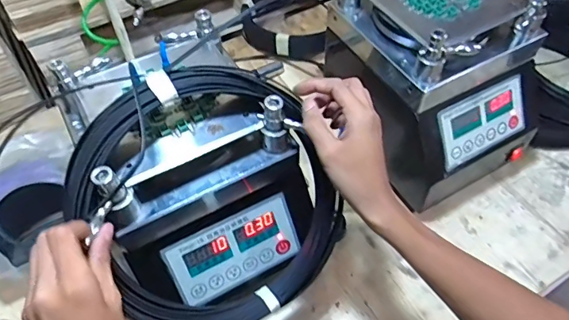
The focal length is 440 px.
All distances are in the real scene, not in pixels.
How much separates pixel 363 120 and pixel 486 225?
39.7 centimetres

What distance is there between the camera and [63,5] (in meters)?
0.856

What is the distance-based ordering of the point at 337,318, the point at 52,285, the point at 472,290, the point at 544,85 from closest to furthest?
the point at 52,285
the point at 472,290
the point at 337,318
the point at 544,85

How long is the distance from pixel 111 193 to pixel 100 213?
2.0 cm

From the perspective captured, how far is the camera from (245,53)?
95.8 centimetres

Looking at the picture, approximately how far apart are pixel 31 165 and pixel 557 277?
772 millimetres

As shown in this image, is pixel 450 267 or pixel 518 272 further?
pixel 518 272

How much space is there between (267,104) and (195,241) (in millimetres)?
175

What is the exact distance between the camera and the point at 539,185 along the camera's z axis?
2.437ft

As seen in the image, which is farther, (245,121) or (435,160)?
(435,160)

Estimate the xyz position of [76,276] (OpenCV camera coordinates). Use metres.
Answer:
(-0.154, 0.087, 0.334)

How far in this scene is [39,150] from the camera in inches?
24.86

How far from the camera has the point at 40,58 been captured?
34.88 inches

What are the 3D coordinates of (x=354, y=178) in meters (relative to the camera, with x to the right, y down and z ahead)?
(0.067, 0.018, 0.420)

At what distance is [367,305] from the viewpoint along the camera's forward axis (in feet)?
2.044

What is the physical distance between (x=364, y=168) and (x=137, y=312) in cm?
26.4

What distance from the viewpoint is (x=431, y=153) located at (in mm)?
616

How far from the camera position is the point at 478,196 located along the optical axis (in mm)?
735

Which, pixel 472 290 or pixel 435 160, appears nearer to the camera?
pixel 472 290

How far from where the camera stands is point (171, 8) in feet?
3.747

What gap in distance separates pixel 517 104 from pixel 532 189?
0.171 m

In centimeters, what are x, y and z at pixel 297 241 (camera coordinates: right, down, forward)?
(1.7, 10.3, 55.0)

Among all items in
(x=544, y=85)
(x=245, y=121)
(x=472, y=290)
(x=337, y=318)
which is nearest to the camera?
(x=472, y=290)
